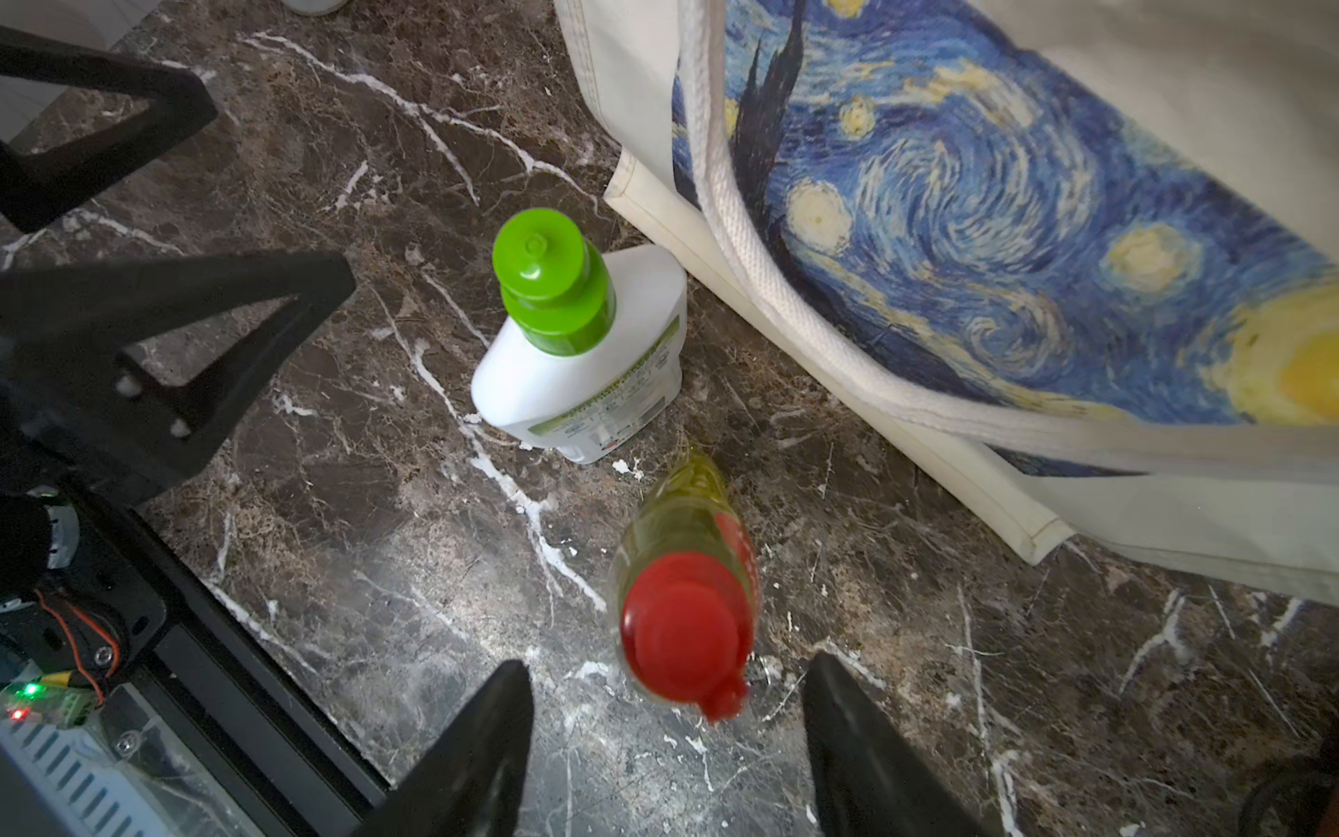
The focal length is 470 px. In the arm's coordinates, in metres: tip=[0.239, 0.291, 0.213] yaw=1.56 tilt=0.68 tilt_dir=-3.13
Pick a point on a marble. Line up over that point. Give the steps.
Marble: pixel (1099, 690)
Spot straight below the gripper: (670, 682)
Error right in the image ≈ 0.253 m
Error up in the image ≈ -0.057 m
Image right, in the arm's axes = (cos(yaw), sin(yaw)) = (cos(1.56), sin(1.56)) = (0.011, 1.000)
Image up, in the arm's axes = (-sin(yaw), cos(yaw)) = (-1.000, 0.011)
Move = error right · image right + error up · image up = 0.253 · (0.011, 1.000) + (-0.057) · (-1.000, 0.011) = (0.060, 0.252) m
Target = tip + move = (0.239, 0.291) + (0.060, 0.252) = (0.299, 0.543) m
Distance to move = √(0.060² + 0.252²) = 0.259 m
Lined up before the move (within 0.02 m)? 0.259 ≥ 0.02, so no
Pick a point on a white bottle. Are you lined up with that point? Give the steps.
White bottle: pixel (579, 373)
Spot straight below the gripper: (670, 682)
Error right in the image ≈ -0.032 m
Error up in the image ≈ 0.075 m
Image right, in the arm's axes = (cos(yaw), sin(yaw)) = (cos(1.56), sin(1.56)) = (0.011, 1.000)
Image up, in the arm's axes = (-sin(yaw), cos(yaw)) = (-1.000, 0.011)
Move = error right · image right + error up · image up = -0.032 · (0.011, 1.000) + 0.075 · (-1.000, 0.011) = (-0.075, -0.031) m
Target = tip + move = (0.239, 0.291) + (-0.075, -0.031) = (0.164, 0.260) m
Distance to move = √((-0.075)² + (-0.031)²) = 0.081 m
Lined up (within 0.02 m)? 0.081 ≥ 0.02, so no
